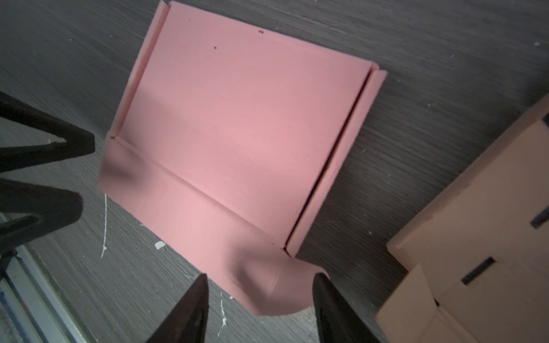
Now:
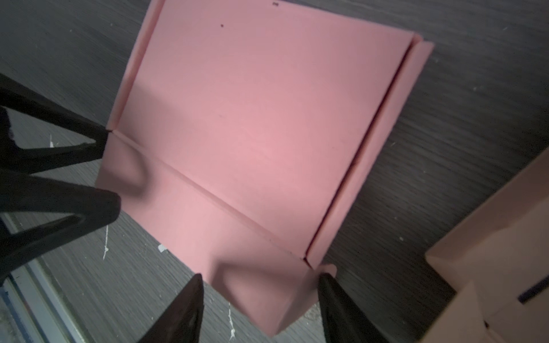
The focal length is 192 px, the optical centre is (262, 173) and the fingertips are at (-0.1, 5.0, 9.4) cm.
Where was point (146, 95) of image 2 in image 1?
[149, 104]
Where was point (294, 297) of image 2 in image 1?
[276, 282]
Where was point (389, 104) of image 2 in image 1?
[352, 120]
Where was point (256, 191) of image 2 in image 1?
[244, 192]
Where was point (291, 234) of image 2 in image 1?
[274, 228]
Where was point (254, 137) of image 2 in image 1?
[242, 145]
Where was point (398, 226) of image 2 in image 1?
[367, 222]
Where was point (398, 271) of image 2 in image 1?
[367, 260]
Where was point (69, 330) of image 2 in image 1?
[67, 327]
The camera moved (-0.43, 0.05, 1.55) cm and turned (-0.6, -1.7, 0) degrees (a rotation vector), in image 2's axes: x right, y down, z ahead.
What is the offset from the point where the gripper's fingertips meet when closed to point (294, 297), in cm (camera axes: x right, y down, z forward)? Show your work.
Match in image 1: (276, 282)
Lens distortion: small
Without the rotation = (276, 282) rotated by (0.6, 1.7, 0) degrees = (282, 280)
Shift in y = 280 - 297 = -17 px
Pixels from centre = 280 - 173 = 107 px
Depth = (focal length · move down - pixels from centre · move ahead) / shift = (192 · 0.05 - 107 · 1.55) / (-17) = (9.6 - 165.85) / (-17) = -156.25 / (-17) = 9.2 cm
Right of the camera ≈ 1.5 cm
Down from the camera ≈ 5.6 cm
From the fingertips = (right, down, depth) - fingertips = (1.5, 5.6, 9.2) - (-0.1, 5.0, 9.4) = (1.6, 0.6, -0.2) cm
Would the fingertips close on that exact spot? yes
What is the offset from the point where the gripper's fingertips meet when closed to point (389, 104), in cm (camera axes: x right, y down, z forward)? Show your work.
Match in image 1: (352, 120)
Lens distortion: small
Without the rotation = (352, 120) rotated by (0.6, 1.7, 0) degrees = (359, 117)
Shift in x = 359 - 389 = -30 px
Pixels from centre = 359 - 262 = 97 px
Depth = (focal length · move right - pixels from centre · move ahead) / shift = (192 · (-0.43) - 97 · 1.55) / (-30) = (-82.56 - 150.35) / (-30) = -232.91 / (-30) = 7.8 cm
Right of the camera ≈ 5.1 cm
Down from the camera ≈ -2.6 cm
From the fingertips = (right, down, depth) - fingertips = (5.1, -2.6, 7.8) - (-0.1, 5.0, 9.4) = (5.2, -7.6, -1.6) cm
Would the fingertips close on that exact spot? no
